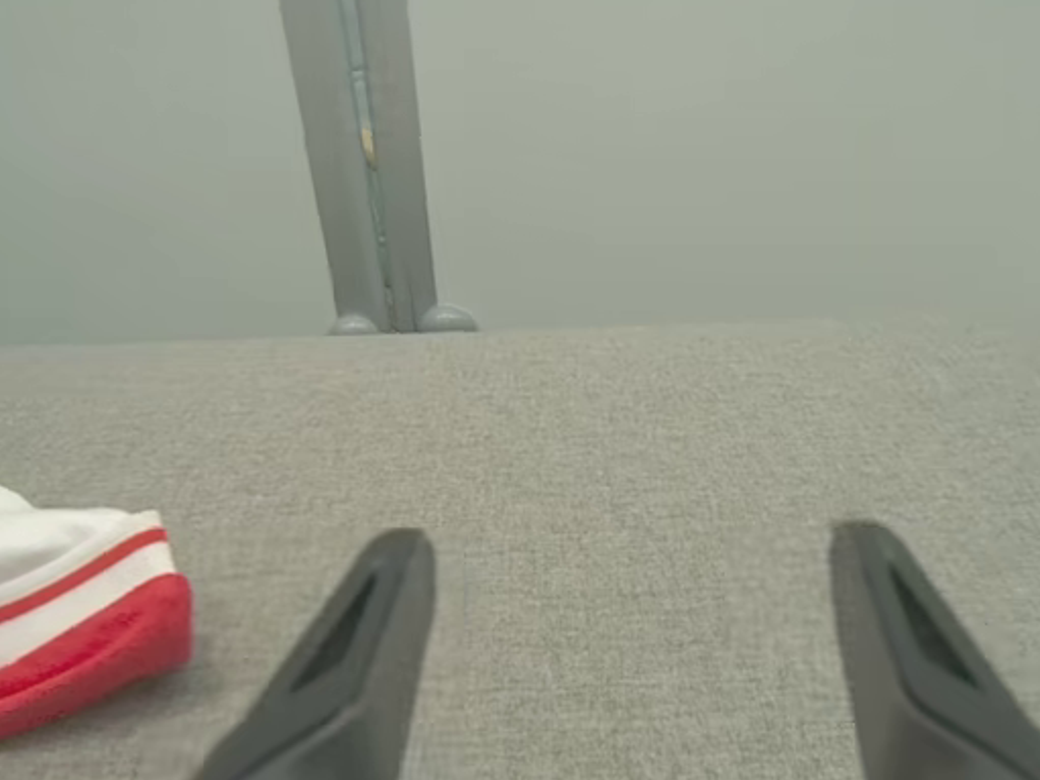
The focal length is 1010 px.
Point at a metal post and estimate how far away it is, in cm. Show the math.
Position in the image: (322, 29)
Endpoints: (287, 48), (409, 28)
Span in the image = sqrt((409 - 287)^2 + (48 - 28)^2) = 124 px
Physical span: about 7.9 cm
Depth = focal length * physical span / span in the image = 1010 * 7.9 / 124 = 64.3 cm
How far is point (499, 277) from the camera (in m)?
0.743
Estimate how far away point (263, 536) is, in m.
0.289
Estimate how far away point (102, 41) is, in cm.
62.9
